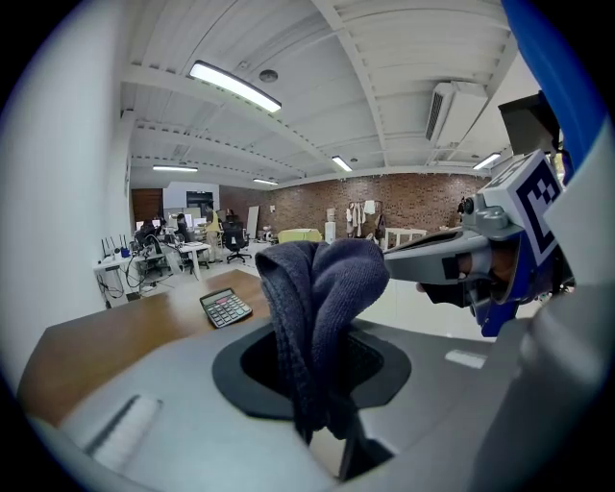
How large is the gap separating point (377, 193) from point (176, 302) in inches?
211.07

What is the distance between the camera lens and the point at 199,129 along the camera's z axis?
6.604ft

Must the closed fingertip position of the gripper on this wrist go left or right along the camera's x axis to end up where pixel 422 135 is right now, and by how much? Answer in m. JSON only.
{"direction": "right", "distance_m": 2.501}

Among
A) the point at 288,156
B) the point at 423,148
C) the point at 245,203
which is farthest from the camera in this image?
the point at 245,203

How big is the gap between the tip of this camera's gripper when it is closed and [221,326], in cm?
37.1

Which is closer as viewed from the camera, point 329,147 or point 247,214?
point 329,147

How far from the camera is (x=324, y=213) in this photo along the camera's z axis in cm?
544.8

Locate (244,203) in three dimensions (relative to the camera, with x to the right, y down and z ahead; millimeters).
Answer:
(-2752, -1878, 6094)

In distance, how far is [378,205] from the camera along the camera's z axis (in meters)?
4.42

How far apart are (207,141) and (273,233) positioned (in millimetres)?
4634

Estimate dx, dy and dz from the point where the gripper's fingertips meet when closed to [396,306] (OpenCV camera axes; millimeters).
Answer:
(1143, 726, 1487)

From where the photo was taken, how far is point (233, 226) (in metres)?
3.15

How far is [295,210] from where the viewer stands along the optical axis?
6.03 meters

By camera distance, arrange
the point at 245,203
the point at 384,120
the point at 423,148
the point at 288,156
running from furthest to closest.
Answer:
the point at 245,203 > the point at 288,156 > the point at 423,148 > the point at 384,120

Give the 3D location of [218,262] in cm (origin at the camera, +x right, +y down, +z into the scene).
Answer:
(-219.2, 44.8, 331.4)

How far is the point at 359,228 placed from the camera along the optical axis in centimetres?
461.4

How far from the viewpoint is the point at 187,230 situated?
8.087 ft

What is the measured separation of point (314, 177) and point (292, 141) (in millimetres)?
2852

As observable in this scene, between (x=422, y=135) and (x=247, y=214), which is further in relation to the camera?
(x=247, y=214)

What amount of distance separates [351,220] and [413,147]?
284.7 centimetres

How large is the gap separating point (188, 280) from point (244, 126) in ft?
10.58

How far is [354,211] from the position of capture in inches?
186.79

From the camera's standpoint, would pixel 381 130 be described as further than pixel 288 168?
No

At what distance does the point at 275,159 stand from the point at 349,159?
2305mm

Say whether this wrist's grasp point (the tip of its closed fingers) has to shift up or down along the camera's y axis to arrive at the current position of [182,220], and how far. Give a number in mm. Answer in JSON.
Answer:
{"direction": "up", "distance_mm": 545}

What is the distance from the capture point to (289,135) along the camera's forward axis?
2601 millimetres

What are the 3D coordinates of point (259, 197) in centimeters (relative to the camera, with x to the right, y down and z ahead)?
(-207.1, -214.5, 619.7)
